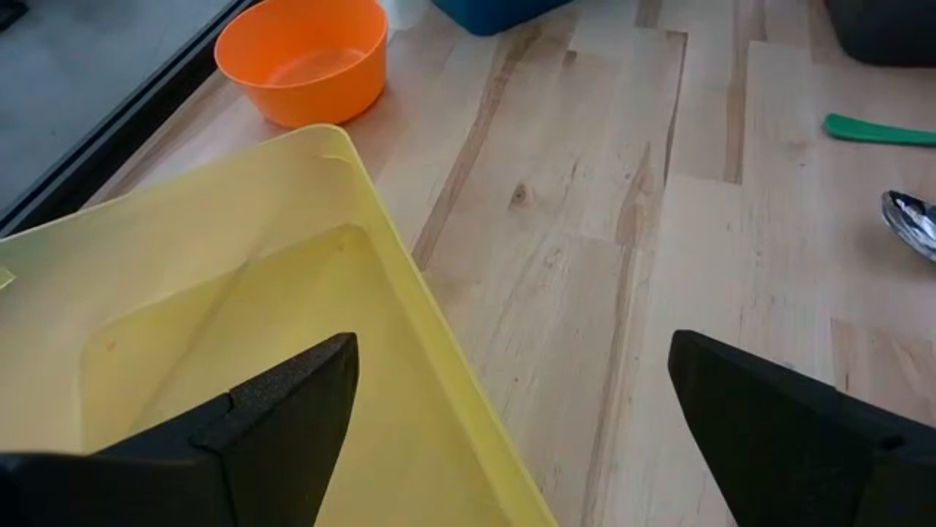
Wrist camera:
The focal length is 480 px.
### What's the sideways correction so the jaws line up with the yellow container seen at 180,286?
17.6cm left

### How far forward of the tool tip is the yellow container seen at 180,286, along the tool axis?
15.0cm

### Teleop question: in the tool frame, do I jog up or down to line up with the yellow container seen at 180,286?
down

